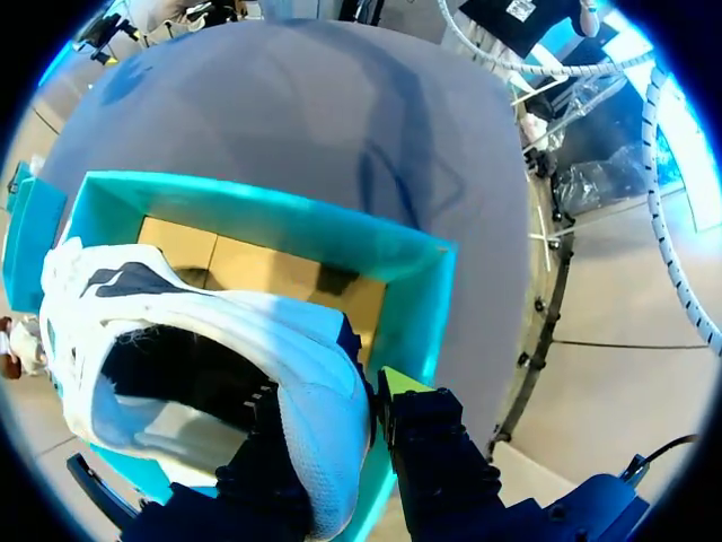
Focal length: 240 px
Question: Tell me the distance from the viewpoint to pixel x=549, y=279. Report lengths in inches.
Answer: It's about 49.8 in away.

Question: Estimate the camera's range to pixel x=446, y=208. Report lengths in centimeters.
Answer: Somewhere near 30.8 cm.

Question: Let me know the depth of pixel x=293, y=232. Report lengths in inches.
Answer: 7.1 in or so.

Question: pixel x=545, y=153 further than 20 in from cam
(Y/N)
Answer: Y

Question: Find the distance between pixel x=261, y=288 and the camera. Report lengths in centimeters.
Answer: 25.4 cm, roughly.

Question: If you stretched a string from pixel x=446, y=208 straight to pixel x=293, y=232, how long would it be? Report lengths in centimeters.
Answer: About 22.3 cm.

